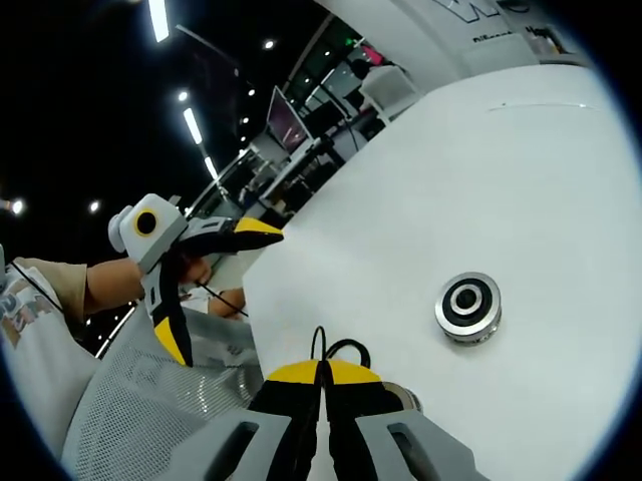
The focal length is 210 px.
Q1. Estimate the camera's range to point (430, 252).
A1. About 17 cm

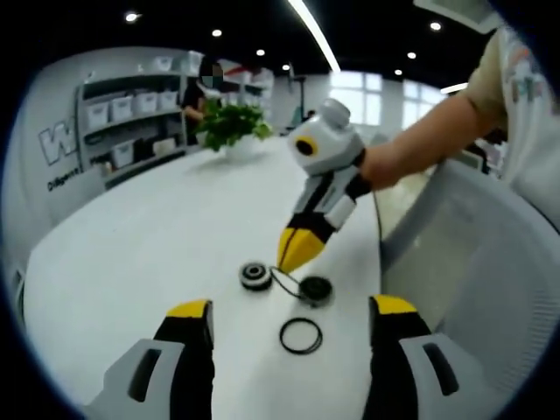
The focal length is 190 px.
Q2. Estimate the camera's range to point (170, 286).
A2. About 22 cm

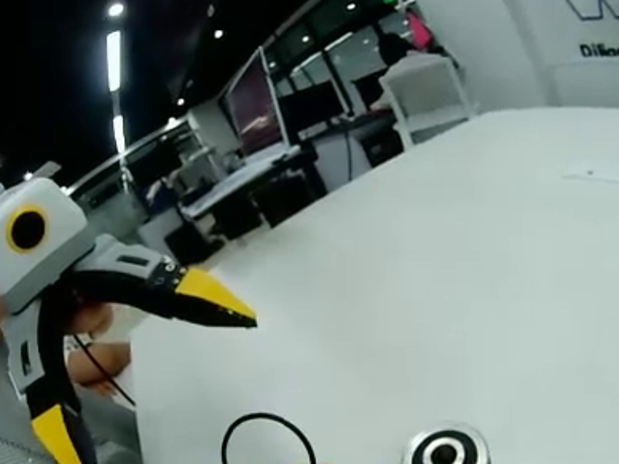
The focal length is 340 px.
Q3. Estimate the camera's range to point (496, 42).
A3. About 170 cm

